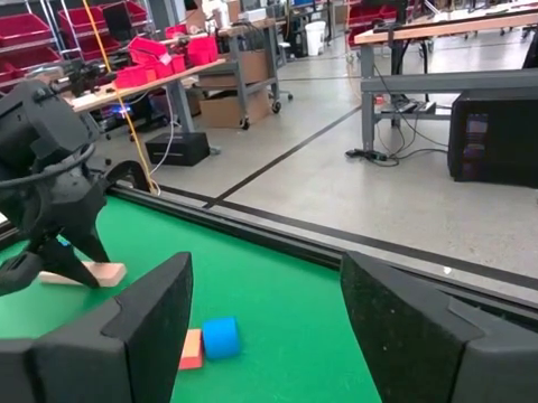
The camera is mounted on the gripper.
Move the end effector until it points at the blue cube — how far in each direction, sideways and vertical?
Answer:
Left 19 millimetres, then down 163 millimetres.
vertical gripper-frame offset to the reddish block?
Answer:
Down 173 millimetres.
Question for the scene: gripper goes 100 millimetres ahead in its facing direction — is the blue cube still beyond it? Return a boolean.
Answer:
True
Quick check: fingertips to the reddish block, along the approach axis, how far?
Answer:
153 millimetres.
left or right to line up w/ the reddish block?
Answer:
Left.
